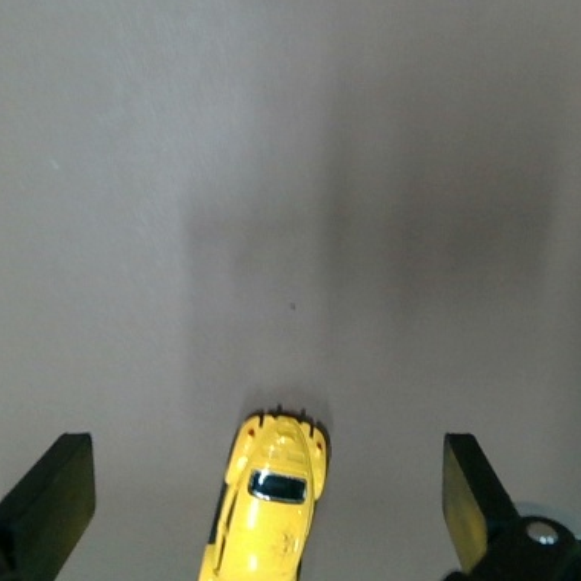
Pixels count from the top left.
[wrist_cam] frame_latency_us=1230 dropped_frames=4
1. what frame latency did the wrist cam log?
The wrist cam logged a frame latency of 1230 us.
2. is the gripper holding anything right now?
no, the jaws are open and empty
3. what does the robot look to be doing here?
It looks like the open gripper is lining up to pick up a small yellow toy car.
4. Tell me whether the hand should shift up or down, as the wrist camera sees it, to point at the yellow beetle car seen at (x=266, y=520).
down
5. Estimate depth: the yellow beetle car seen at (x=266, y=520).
26 centimetres
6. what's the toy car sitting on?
a plain grey surface
